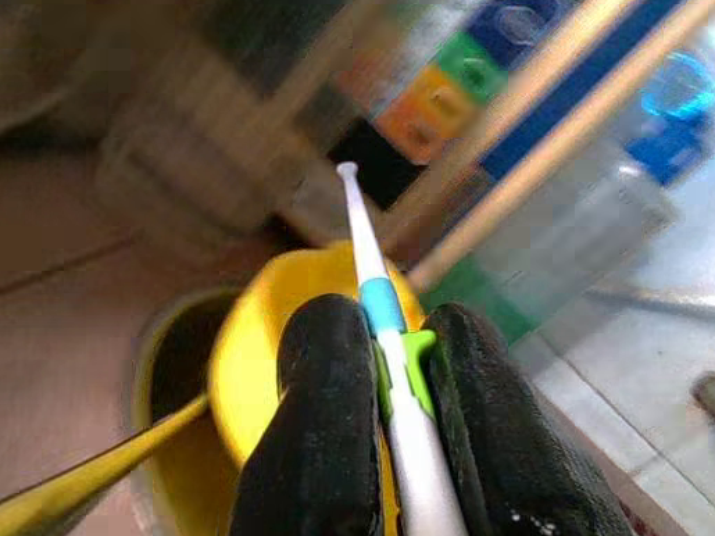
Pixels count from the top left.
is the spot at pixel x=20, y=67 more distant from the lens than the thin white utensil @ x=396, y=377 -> yep
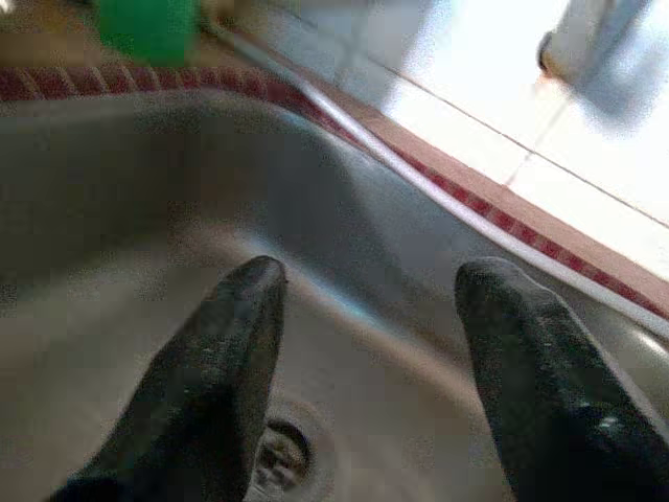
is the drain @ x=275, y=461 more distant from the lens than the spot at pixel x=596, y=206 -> nope
